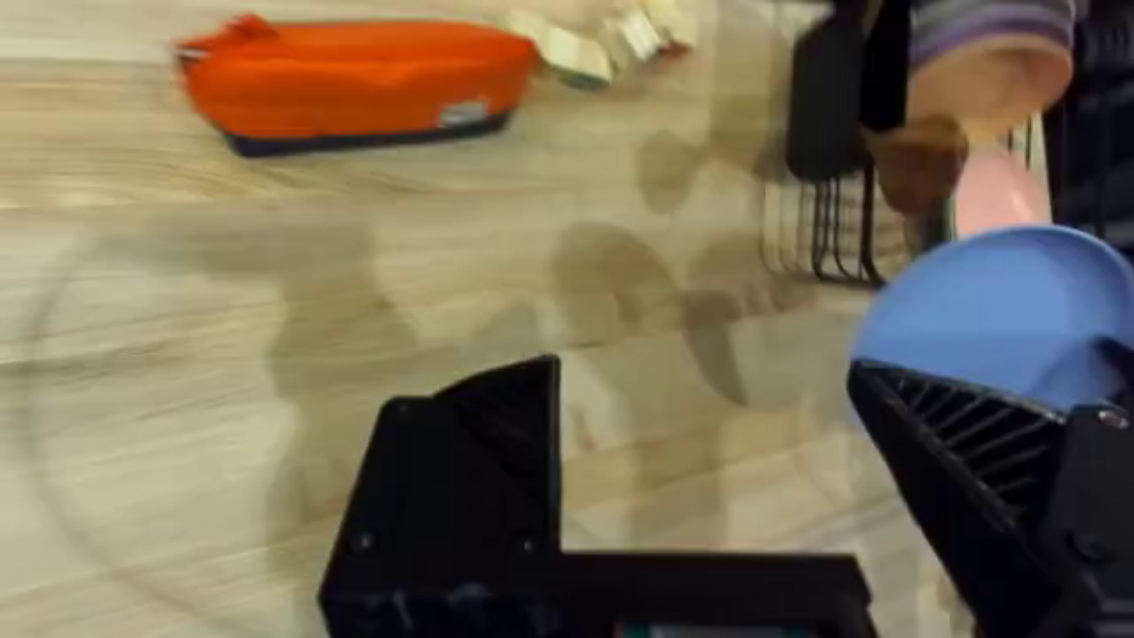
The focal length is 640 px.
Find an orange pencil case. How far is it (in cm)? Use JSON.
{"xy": [302, 87], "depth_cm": 38.8}
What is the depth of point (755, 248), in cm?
64.8
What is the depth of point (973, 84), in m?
0.66
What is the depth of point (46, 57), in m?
0.40
